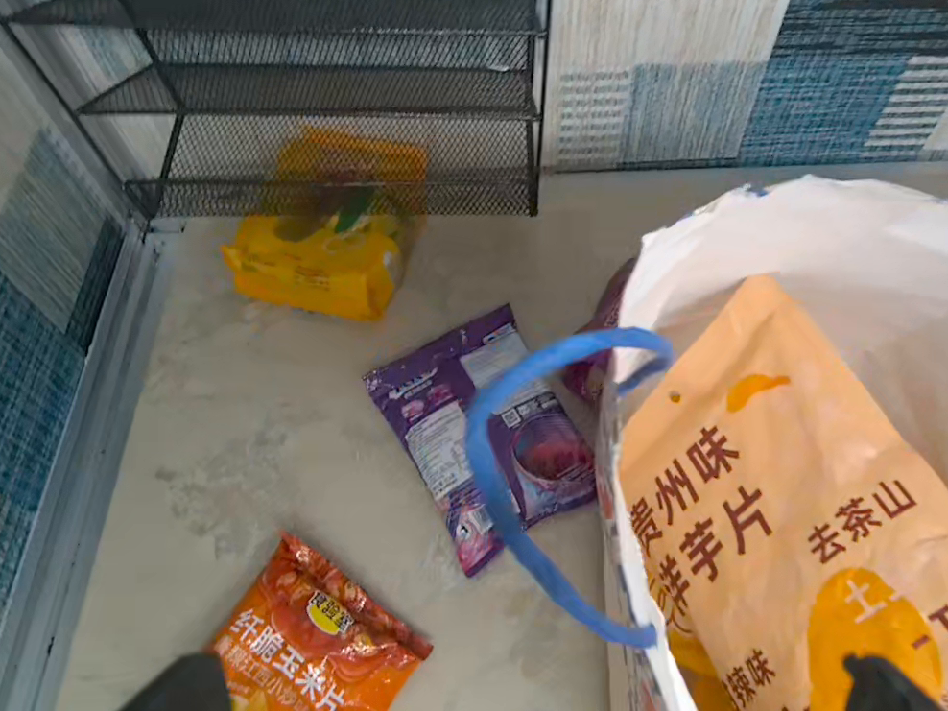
If the image is revealed gradually from the bottom up, which of the purple packet @ x=421, y=388 or the pale orange snack packet @ x=319, y=660 appears first?
Answer: the pale orange snack packet
Which side of the gripper, left or right, faces toward the purple packet @ x=421, y=388 in the camera image?
Answer: left
If a printed copy of the photo were rotated by 180 degrees twice, where would the pale orange snack packet @ x=319, y=660 be, left or right?
Answer: left
